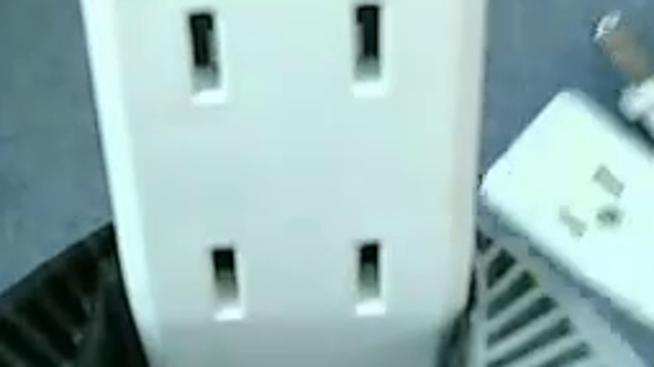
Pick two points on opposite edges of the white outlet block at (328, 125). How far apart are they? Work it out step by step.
Physical size: about 3.4 cm
Endpoints: (104, 138), (478, 117)
Size in the image = sqrt((478 - 104)^2 + (138 - 117)^2) = 375 px
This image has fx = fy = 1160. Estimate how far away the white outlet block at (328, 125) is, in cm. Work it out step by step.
Distance = focal length * physical size / size in the image = 1160 * 3.4 / 375 = 10.5 cm
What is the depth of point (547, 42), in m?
0.257
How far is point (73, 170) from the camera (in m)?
0.294
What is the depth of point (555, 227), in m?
0.252
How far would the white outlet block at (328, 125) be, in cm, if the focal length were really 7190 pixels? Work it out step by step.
Distance = focal length * physical size / size in the image = 7190 * 3.4 / 375 = 65.2 cm
